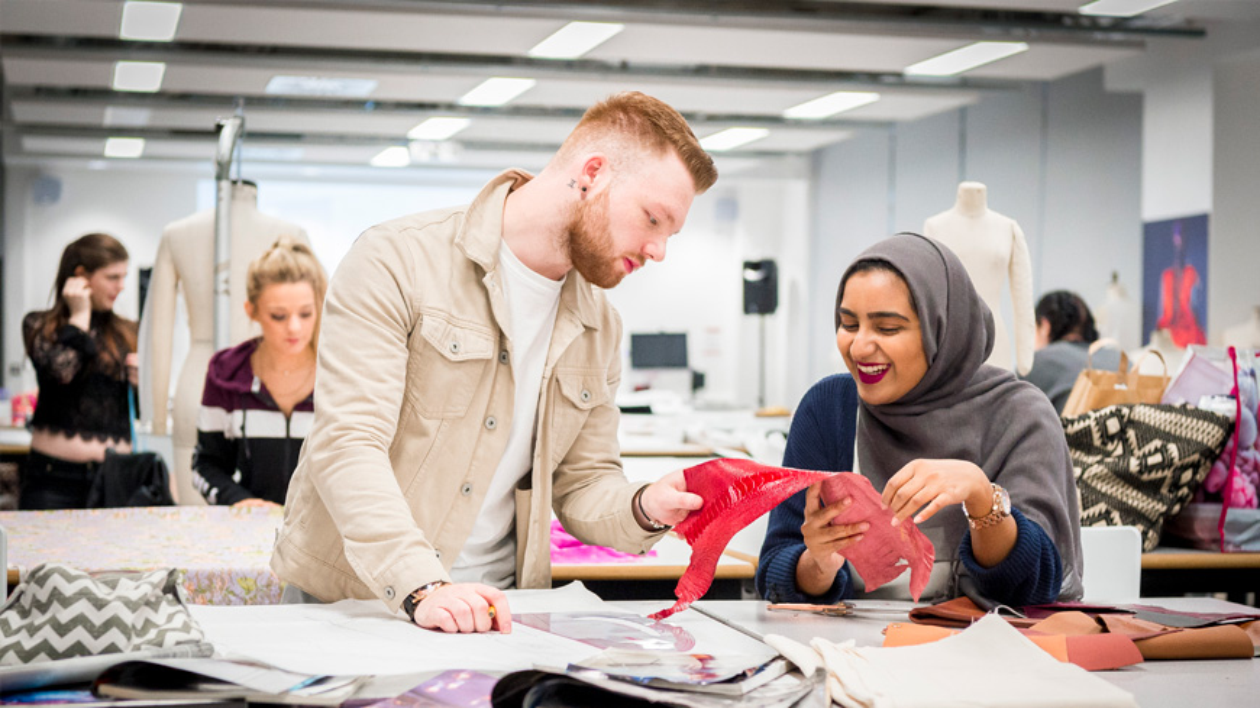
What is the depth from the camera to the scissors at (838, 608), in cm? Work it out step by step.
Opposite edges: (766, 609), (911, 609)
Actual size across the view ≈ 25.7 cm
Size in the image = 911 - 766 = 145 px
Focal length ≈ 1160 px
Distance = focal length × actual size / size in the image = 1160 × 25.7 / 145 = 205.6 cm
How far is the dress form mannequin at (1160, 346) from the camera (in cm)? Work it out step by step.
Opposite edges: (1128, 352), (1186, 352)
Actual size across the view ≈ 35.0 cm
Size in the image = 1186 - 1128 = 58 px
Distance = focal length × actual size / size in the image = 1160 × 35.0 / 58 = 700.0 cm
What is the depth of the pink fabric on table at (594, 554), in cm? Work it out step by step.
Opposite edges: (550, 551), (657, 551)
Actual size across the view ≈ 29.2 cm
Size in the image = 657 - 550 = 107 px
Distance = focal length × actual size / size in the image = 1160 × 29.2 / 107 = 316.6 cm
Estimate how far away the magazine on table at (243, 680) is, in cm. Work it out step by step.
Opposite edges: (99, 676), (358, 687)
Actual size across the view ≈ 30.1 cm
Size in the image = √((358 - 99)² + (687 - 676)²) = 259 px
Distance = focal length × actual size / size in the image = 1160 × 30.1 / 259 = 134.8 cm
